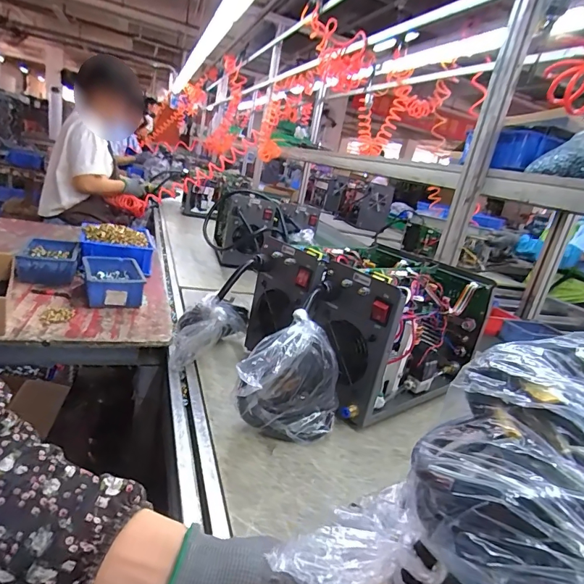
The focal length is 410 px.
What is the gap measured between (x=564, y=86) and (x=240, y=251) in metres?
0.82

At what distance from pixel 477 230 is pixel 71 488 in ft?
7.42

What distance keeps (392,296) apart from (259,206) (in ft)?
2.46

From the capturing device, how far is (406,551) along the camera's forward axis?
202mm

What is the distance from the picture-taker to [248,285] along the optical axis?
1.20 m

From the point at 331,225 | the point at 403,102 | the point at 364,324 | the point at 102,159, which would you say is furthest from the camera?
the point at 331,225

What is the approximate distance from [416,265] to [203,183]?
1405mm

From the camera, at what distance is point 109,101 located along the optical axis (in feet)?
6.53

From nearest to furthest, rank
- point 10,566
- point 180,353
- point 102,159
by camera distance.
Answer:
point 10,566 < point 180,353 < point 102,159

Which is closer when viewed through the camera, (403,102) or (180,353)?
(180,353)

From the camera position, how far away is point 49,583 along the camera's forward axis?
0.26m

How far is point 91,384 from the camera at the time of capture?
1135 mm

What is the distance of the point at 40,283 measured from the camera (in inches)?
30.12

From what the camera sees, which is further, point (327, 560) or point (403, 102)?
point (403, 102)

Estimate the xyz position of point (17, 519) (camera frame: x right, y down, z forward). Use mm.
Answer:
(-183, 152, 273)

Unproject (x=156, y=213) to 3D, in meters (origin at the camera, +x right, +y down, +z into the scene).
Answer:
(-0.630, -0.364, 1.897)

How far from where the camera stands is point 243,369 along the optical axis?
44.3cm

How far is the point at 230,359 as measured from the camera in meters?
0.68

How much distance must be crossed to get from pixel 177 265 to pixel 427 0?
76.27 inches

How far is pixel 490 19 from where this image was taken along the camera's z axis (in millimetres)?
1828

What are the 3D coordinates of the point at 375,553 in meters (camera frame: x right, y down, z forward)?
(0.042, 0.132, 0.207)

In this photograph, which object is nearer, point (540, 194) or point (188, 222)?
point (540, 194)

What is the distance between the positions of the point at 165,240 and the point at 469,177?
0.93 m
